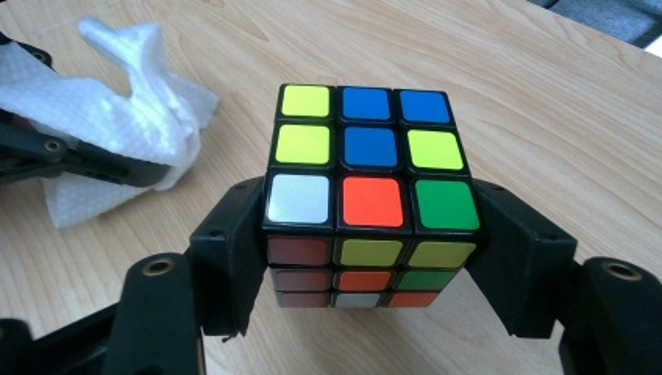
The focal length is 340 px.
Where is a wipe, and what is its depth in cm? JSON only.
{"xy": [145, 125], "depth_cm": 15.7}
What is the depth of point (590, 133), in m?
0.208
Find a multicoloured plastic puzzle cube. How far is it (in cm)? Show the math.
Position in the image: (370, 222)
Edges: (266, 196), (473, 196)
Apparent span = 473 − 266 = 207 px
Real span ≈ 5.0 cm
Depth = focal length × real span ÷ apparent span = 340 × 5.0 ÷ 207 = 8.2 cm
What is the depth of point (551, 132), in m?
0.210
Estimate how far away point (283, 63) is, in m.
0.258
